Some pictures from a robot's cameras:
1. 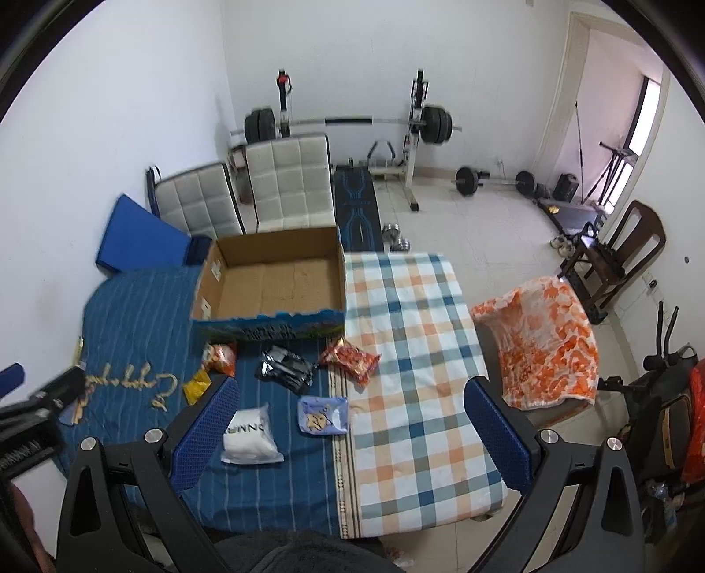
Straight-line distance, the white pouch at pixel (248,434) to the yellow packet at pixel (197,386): 6 in.
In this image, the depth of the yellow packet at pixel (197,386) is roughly 19 in.
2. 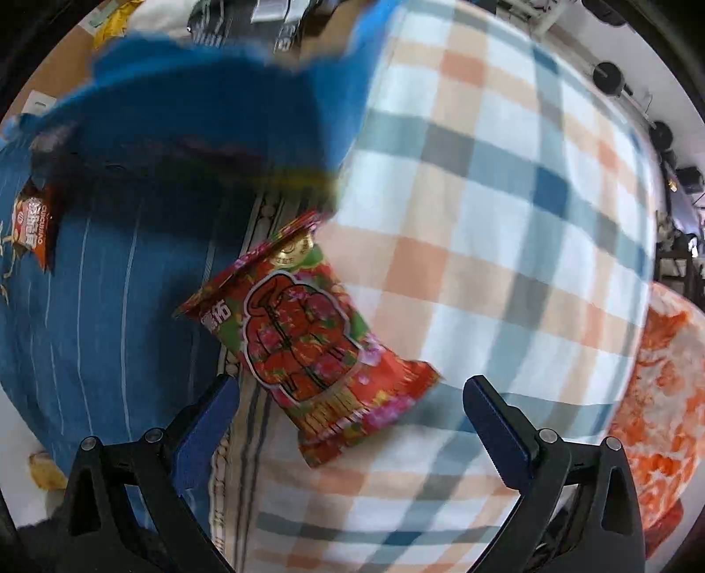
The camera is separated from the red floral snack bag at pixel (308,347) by 4 in.
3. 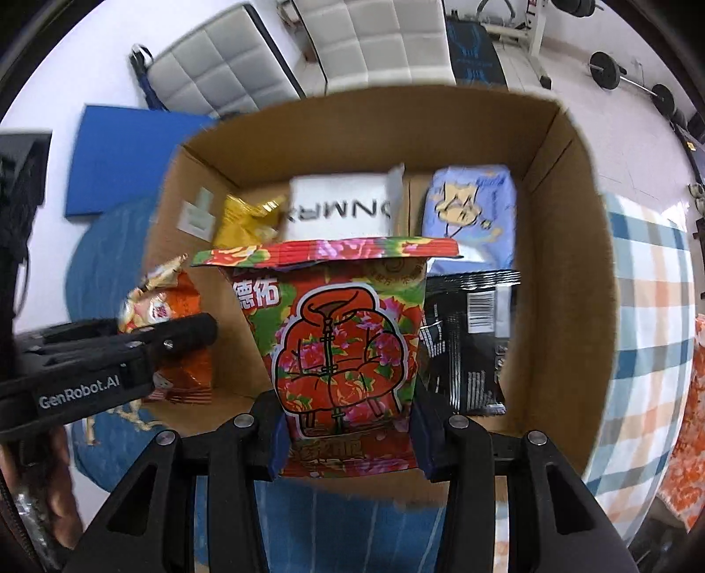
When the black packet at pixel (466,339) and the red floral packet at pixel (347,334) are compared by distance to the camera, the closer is the red floral packet.
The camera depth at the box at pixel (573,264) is 5 in.
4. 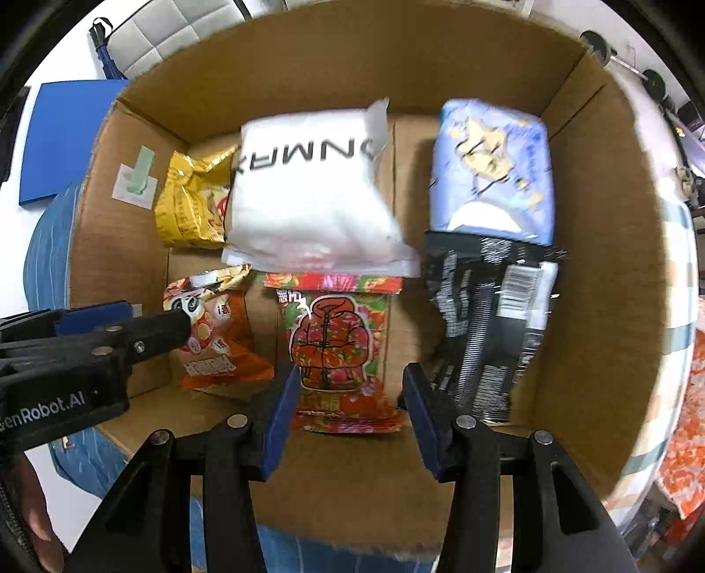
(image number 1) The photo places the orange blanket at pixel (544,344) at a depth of 22 in.
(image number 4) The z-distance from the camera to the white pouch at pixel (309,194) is 5 in.
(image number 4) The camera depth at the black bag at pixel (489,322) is 5 in.
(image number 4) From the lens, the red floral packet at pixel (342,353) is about 6 in away.
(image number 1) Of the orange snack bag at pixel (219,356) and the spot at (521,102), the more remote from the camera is the spot at (521,102).
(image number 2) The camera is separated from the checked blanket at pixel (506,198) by 5 in.
